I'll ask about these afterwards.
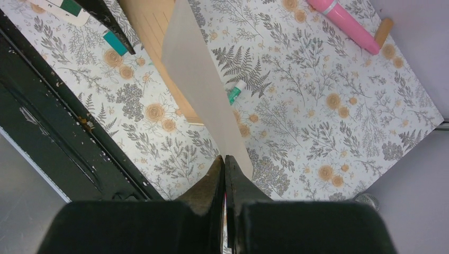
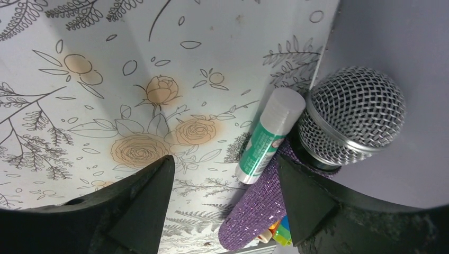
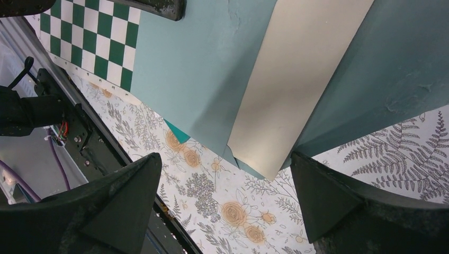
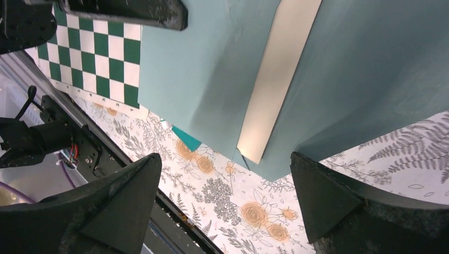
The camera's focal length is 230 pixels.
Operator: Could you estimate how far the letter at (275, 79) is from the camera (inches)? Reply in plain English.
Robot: It's roughly 5.1 inches from the lens.
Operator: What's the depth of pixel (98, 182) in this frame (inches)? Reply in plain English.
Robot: 3.6 inches or so.
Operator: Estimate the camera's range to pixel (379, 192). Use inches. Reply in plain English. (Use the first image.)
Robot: 23.6 inches.
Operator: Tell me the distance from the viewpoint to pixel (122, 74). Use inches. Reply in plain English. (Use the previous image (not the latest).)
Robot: 15.5 inches or so.
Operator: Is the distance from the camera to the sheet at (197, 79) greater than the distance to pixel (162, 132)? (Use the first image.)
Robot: nope
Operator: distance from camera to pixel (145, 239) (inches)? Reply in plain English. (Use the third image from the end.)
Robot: The depth is 3.8 inches.
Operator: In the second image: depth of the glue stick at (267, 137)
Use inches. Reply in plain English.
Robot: Approximately 5.6 inches.
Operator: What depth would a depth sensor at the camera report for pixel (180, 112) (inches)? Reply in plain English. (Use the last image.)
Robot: Its depth is about 6.8 inches.
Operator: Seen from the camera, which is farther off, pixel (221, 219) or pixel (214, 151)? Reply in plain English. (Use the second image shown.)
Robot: Pixel (221, 219), by depth.
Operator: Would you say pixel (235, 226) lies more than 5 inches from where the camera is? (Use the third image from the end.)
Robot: yep
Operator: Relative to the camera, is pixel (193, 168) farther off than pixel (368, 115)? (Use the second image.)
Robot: yep
